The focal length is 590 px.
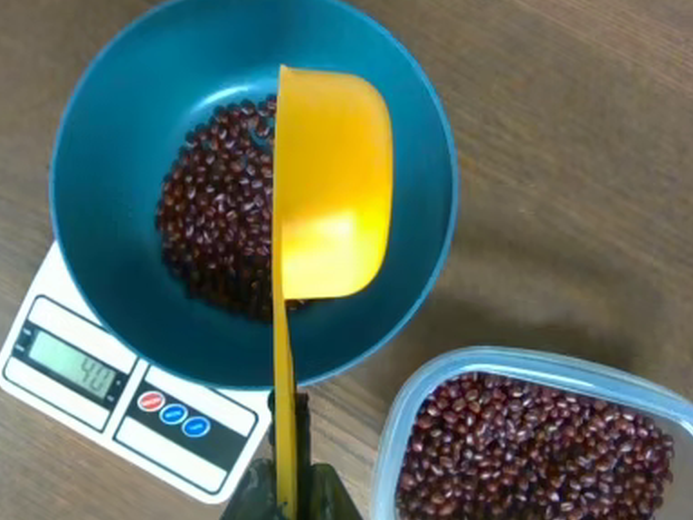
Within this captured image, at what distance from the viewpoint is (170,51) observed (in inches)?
10.28

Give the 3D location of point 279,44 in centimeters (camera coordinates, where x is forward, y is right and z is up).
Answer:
(27.5, -3.2, 10.1)

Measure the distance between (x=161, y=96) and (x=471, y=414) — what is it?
21.8cm

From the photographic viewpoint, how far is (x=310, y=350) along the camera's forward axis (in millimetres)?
265

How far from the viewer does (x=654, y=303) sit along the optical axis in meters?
0.350

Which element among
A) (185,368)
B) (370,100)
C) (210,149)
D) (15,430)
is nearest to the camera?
(370,100)

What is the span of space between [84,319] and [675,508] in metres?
0.320

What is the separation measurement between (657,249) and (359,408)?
0.195m

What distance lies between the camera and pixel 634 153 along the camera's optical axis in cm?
35.3

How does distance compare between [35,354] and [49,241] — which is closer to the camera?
[35,354]

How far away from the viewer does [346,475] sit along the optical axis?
1.110 feet

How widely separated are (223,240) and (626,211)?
23.1 cm

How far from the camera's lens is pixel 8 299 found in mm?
334

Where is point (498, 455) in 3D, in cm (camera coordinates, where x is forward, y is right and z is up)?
(30.7, 7.8, -10.1)

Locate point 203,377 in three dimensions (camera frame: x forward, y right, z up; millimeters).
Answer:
(239, -59, -49)

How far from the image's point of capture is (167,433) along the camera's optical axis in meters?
0.317

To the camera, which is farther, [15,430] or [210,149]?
[15,430]

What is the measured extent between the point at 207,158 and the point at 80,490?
0.209 metres

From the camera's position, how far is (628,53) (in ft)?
1.166

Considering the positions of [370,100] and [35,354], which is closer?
[370,100]

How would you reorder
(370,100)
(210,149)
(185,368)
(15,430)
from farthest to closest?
(15,430)
(210,149)
(185,368)
(370,100)

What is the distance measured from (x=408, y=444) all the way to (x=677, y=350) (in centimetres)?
17.2

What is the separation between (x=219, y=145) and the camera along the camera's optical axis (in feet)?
0.980
